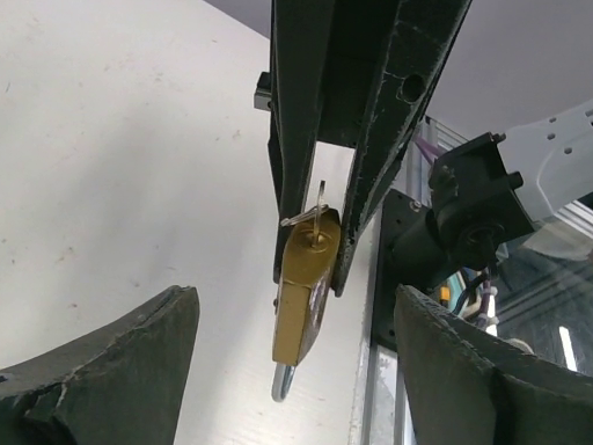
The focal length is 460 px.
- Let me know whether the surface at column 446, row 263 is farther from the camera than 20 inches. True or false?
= false
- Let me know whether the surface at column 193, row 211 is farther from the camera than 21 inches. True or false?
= false
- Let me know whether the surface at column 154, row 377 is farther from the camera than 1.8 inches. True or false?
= true
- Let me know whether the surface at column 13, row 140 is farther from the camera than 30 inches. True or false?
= false
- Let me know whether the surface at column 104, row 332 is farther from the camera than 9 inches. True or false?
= false
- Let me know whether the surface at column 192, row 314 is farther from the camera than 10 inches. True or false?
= false
